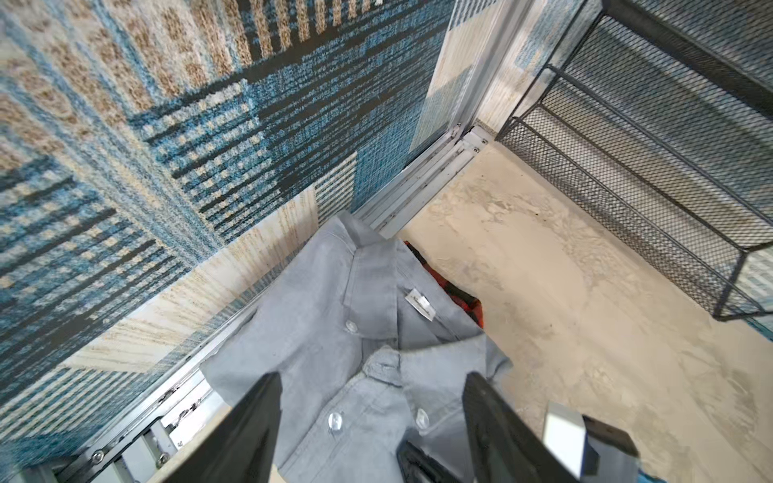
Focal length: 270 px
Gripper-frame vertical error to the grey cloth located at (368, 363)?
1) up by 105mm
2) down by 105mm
2
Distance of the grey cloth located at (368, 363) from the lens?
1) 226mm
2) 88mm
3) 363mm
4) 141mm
1
